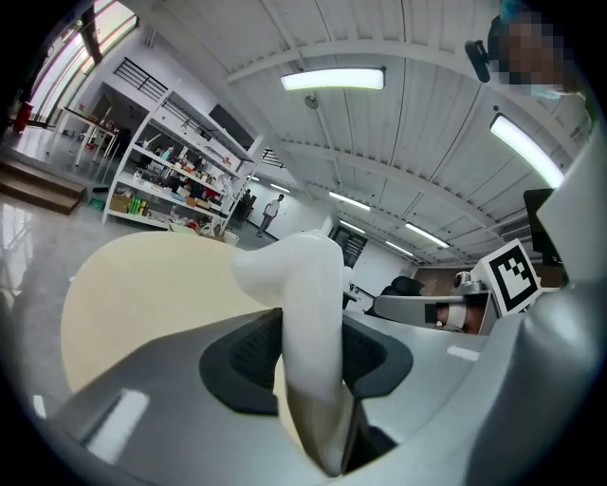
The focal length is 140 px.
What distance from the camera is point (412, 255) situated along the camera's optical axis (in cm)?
487.0

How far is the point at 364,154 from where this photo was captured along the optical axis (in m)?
2.266

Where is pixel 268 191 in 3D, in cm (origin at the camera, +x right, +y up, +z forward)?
(-138.0, 209.9, 578.7)

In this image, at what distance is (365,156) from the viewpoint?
229.5 centimetres

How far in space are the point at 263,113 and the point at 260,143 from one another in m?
0.675

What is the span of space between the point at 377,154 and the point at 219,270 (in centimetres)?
279.1

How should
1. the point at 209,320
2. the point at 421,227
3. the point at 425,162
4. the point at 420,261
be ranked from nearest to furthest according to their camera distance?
the point at 209,320 → the point at 425,162 → the point at 421,227 → the point at 420,261

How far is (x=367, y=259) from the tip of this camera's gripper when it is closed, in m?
6.350

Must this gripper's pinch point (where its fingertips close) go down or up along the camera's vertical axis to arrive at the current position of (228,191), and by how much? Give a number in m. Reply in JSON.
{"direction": "up", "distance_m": 0.924}

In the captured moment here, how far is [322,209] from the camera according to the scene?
519.2 centimetres

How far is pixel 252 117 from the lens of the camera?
232.4 cm

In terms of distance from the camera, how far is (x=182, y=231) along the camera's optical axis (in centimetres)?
175.5

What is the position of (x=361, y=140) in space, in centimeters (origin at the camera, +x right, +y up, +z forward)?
(101.2, 167.4, 200.1)

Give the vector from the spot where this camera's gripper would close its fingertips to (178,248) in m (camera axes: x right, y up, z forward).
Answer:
(-0.494, 0.023, 0.353)

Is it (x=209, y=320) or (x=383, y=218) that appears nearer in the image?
(x=209, y=320)

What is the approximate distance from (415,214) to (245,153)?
407.2 cm

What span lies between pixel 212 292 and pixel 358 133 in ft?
8.792

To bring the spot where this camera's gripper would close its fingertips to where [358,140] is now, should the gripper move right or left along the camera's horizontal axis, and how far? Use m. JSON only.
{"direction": "right", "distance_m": 0.955}

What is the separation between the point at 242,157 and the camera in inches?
100.36

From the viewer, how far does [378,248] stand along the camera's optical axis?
18.463ft

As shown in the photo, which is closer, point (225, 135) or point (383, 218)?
point (225, 135)

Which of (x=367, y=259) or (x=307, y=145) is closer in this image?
(x=307, y=145)

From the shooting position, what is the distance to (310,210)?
5.357 metres

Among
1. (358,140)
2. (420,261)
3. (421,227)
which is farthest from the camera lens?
(420,261)

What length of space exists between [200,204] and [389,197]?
13.172 ft

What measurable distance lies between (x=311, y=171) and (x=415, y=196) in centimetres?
292.8

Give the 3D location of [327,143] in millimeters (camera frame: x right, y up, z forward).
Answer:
(530, 1959, 2534)
